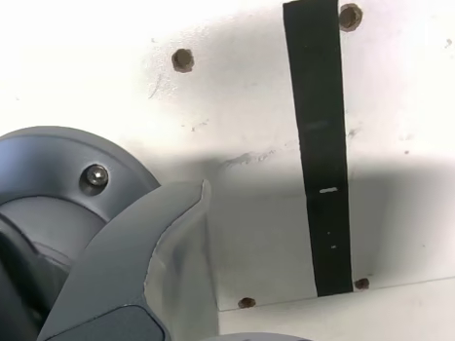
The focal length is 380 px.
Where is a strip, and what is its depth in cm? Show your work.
Pixel: (321, 150)
Endpoints: (299, 145), (346, 142)
Size in pixels = √((346 − 299)² + (145 − 142)²) = 47 px
Real size ≈ 2.0 cm
Depth = focal length × real size / size in pixels = 380 × 2.0 / 47 = 16.2 cm
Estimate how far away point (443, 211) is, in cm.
18.4
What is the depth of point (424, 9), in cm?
13.8
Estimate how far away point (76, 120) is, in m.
0.163
